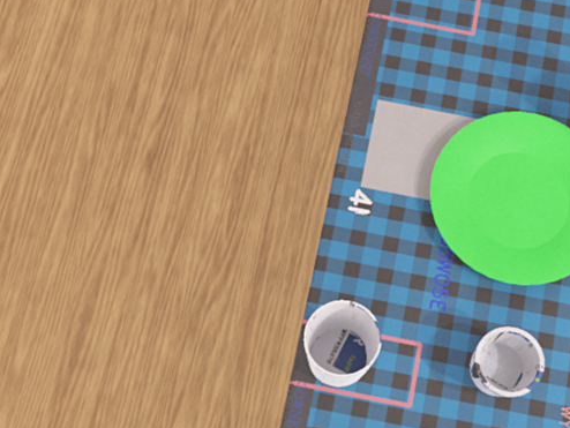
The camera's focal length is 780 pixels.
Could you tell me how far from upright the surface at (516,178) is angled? Approx. 90°
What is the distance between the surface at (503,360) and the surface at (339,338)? Approx. 14.7 centimetres
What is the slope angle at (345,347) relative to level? Approx. 0°
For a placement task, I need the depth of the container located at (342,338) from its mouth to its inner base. Approx. 9.8 centimetres
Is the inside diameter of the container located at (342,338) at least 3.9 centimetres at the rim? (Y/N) Y
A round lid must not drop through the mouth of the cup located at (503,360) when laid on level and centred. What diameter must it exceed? Approx. 5.1 centimetres
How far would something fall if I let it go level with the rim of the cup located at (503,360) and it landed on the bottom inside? Approx. 3.9 centimetres
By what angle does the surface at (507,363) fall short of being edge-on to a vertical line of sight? Approx. 90°
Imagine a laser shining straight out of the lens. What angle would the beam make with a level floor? Approx. 71°
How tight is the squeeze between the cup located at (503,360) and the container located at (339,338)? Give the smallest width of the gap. Approx. 8.5 centimetres
